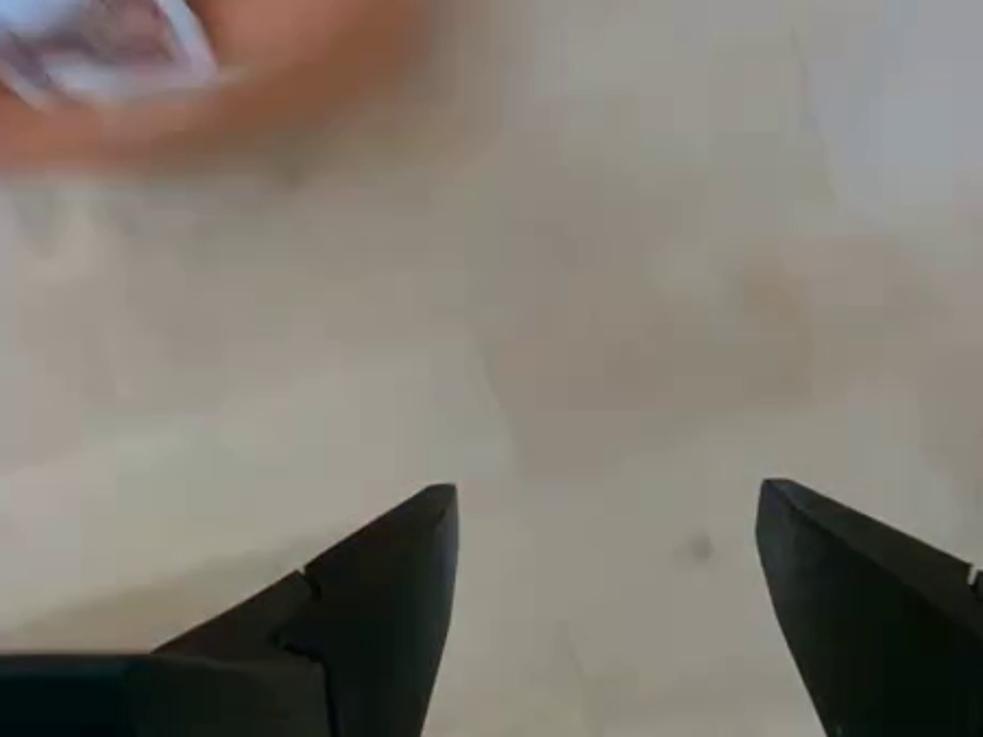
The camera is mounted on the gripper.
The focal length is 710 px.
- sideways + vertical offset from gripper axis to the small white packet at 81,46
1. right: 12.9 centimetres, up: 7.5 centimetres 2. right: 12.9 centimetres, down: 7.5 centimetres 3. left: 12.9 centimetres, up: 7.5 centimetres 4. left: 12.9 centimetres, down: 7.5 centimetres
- 3
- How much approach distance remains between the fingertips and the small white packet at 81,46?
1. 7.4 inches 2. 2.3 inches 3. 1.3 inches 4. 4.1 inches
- 4
